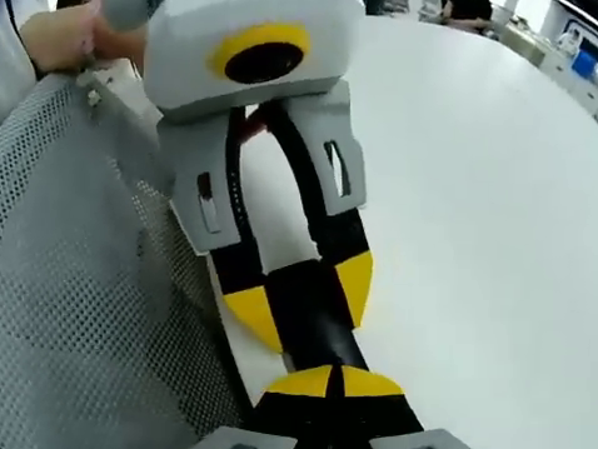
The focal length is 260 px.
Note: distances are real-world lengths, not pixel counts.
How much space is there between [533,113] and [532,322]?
1.412 feet

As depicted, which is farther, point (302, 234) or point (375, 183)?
point (375, 183)

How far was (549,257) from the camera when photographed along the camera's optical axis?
16.7cm

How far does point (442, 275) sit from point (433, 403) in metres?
0.09

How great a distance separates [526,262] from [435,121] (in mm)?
190

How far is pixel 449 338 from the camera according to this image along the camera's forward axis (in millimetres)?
143

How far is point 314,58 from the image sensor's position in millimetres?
71

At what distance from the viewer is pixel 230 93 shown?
0.270 ft

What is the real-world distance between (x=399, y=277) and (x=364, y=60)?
36.0cm

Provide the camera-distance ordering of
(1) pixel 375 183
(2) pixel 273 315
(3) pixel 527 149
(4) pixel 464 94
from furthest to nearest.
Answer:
(4) pixel 464 94, (3) pixel 527 149, (1) pixel 375 183, (2) pixel 273 315

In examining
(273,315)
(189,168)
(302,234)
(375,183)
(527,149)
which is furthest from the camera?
(527,149)

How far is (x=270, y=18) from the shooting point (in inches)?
2.00

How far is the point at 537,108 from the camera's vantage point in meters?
0.34

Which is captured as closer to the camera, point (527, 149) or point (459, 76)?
point (527, 149)

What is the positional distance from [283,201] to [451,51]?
0.58 metres

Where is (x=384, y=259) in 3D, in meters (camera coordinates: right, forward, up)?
(0.060, 0.177, -0.024)

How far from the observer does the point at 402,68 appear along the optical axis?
1.154ft

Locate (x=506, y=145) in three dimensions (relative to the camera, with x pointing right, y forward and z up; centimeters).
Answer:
(26.1, 25.2, 10.7)

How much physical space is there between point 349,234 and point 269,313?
0.181ft

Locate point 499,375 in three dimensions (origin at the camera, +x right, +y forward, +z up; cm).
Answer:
(13.7, 12.2, -10.6)

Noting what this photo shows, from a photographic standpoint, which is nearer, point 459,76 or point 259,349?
point 259,349

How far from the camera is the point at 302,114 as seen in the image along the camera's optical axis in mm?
111

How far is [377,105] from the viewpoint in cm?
28.1
